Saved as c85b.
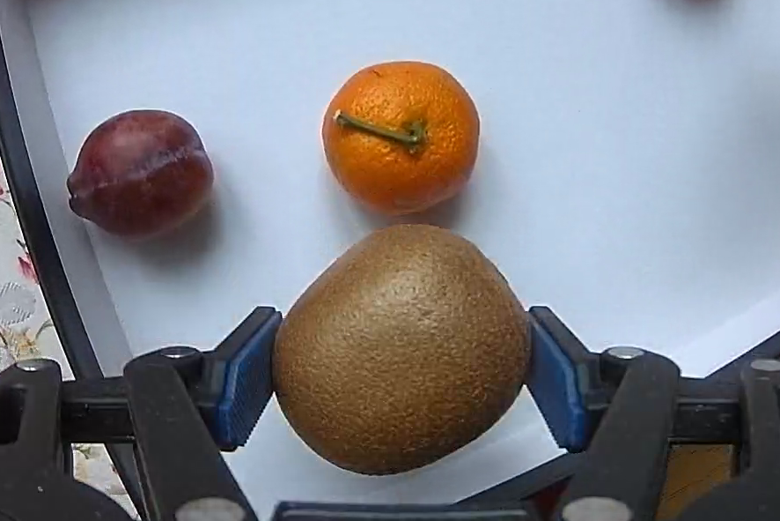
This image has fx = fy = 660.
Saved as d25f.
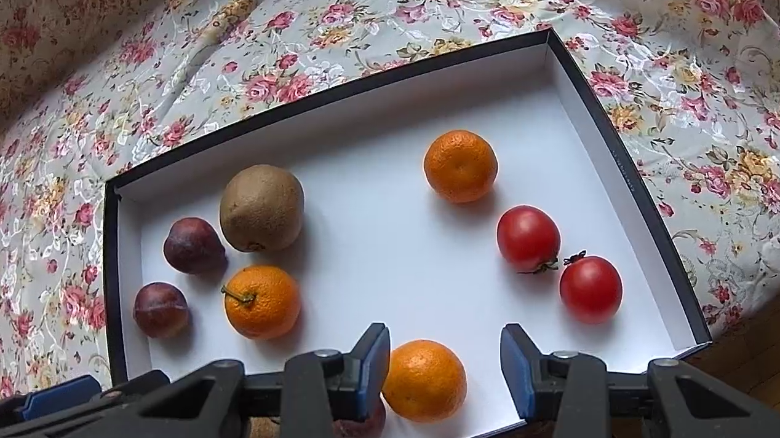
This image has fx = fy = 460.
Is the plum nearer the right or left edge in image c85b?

Left.

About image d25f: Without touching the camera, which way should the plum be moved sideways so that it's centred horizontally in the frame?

Right.

